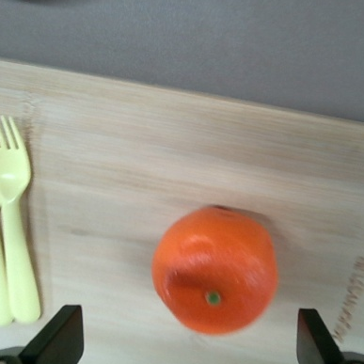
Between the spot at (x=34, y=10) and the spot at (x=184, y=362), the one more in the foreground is the spot at (x=34, y=10).
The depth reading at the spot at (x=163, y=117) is 23.1cm.
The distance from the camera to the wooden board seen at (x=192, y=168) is 23.7cm.
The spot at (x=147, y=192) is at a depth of 24.6cm.
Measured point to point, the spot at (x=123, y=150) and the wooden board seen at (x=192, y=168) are 4.6cm apart.
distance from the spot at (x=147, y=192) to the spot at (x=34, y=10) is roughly 13.4cm
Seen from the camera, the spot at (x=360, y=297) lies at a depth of 24.1cm.
